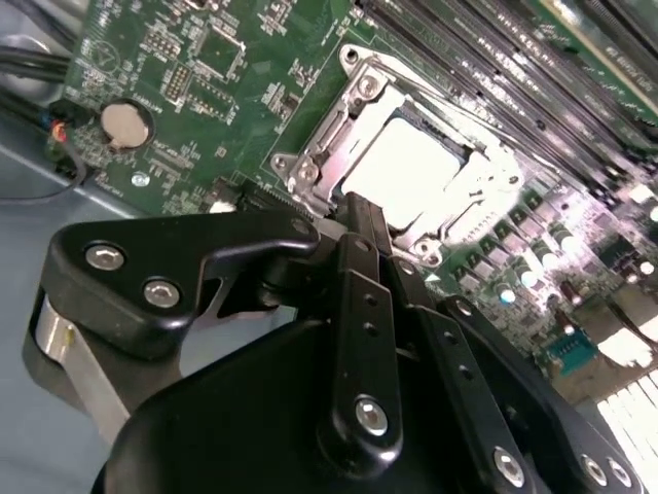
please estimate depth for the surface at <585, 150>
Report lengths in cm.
In camera coordinates, the surface at <585, 150> has a depth of 17.9 cm.
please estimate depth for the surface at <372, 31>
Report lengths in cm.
In camera coordinates, the surface at <372, 31> has a depth of 16.0 cm.
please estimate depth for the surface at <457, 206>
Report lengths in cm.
In camera coordinates, the surface at <457, 206> has a depth of 19.4 cm.
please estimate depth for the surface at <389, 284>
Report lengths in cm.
In camera coordinates, the surface at <389, 284> has a depth of 11.5 cm.
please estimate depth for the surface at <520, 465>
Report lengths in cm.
In camera coordinates, the surface at <520, 465> has a depth of 6.6 cm.
